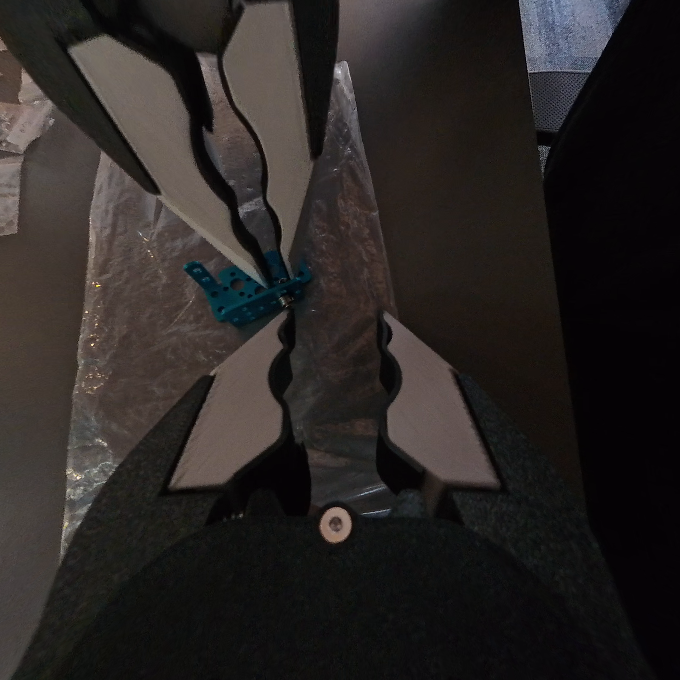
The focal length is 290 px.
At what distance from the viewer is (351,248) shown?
0.172 metres

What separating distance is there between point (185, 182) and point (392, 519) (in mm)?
126

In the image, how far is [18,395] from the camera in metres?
0.149

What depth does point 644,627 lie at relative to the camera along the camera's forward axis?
0.118m

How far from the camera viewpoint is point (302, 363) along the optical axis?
15.4cm

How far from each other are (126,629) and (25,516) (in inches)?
6.19

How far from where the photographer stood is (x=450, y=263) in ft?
0.560

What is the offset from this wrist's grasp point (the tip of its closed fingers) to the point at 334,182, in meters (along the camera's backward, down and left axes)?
(-0.031, -0.087, 0.004)

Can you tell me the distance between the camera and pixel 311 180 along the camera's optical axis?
0.116 m

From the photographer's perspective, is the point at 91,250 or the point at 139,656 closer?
the point at 139,656

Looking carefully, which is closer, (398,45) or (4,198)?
(4,198)

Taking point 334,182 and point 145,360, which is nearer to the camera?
point 145,360

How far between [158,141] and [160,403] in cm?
11.7

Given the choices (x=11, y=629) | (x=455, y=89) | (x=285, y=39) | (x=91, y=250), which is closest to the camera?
(x=285, y=39)

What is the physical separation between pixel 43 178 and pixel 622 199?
335 millimetres

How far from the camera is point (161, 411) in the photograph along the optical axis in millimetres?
147

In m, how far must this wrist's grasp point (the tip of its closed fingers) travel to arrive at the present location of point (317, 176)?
0.098

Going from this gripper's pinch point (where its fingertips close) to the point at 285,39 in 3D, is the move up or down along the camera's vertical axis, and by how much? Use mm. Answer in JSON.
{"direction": "up", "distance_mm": 76}

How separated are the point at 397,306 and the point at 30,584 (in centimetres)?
21.7

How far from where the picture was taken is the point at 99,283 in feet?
0.541

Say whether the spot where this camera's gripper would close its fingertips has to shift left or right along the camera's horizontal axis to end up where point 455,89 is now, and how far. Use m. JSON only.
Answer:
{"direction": "right", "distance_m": 0.083}

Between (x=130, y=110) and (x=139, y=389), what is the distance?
12.2cm

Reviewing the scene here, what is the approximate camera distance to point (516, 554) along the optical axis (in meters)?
0.051

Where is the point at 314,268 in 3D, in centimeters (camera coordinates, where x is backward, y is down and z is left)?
(-16.9, -4.2, 1.5)

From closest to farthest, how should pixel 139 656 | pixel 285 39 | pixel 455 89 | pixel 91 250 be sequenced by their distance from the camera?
pixel 139 656 → pixel 285 39 → pixel 91 250 → pixel 455 89

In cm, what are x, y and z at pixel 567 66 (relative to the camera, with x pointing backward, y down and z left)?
(-121.1, -115.9, -96.4)

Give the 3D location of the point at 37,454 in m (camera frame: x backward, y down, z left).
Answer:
(-0.141, 0.057, 0.150)
